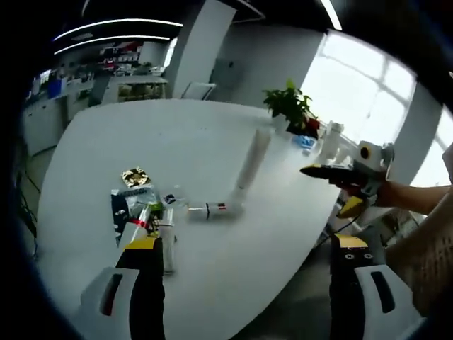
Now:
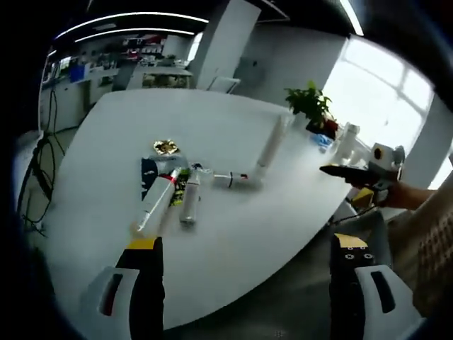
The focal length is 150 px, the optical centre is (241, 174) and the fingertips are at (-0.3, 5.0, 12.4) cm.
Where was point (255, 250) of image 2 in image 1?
[243, 287]
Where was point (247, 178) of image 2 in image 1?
[225, 207]
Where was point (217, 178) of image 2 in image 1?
[192, 211]
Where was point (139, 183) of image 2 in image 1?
[111, 226]
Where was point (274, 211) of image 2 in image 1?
[259, 239]
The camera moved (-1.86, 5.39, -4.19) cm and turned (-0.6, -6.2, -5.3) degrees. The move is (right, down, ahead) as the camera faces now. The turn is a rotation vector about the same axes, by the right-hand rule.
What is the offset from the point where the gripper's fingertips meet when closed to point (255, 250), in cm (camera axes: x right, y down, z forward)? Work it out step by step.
Match in image 1: (243, 287)
Lens distortion: too large to triangulate
Depth by eye ≈ 24.4 cm
Right of the camera ≈ 2.4 cm
Down from the camera ≈ 13.7 cm
Offset = (right, down, depth) − fingertips = (2.4, 13.7, 24.4) − (-0.3, 5.0, 12.4) = (2.7, 8.7, 12.0) cm
Between the fingers? no
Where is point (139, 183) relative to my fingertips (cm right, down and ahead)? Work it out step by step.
Match in image 1: (111, 226)
Lens distortion: too large to triangulate
Depth by eye ≈ 25.7 cm
Right of the camera ≈ -21.3 cm
Down from the camera ≈ 2.0 cm
Offset = (right, down, depth) − fingertips = (-21.3, 2.0, 25.7) − (-0.3, 5.0, 12.4) = (-21.0, -3.0, 13.3) cm
Between the fingers? no
